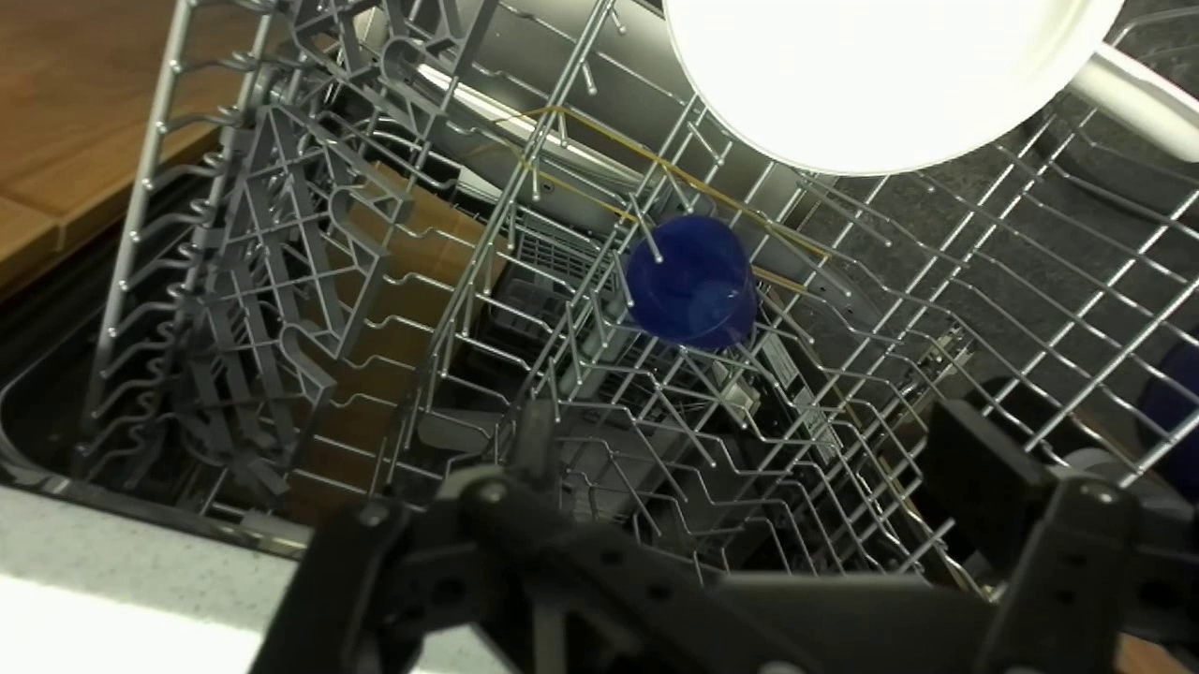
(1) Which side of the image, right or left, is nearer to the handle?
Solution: right
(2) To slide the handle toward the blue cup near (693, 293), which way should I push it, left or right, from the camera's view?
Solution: left
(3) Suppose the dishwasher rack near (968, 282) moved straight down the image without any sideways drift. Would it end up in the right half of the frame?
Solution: yes
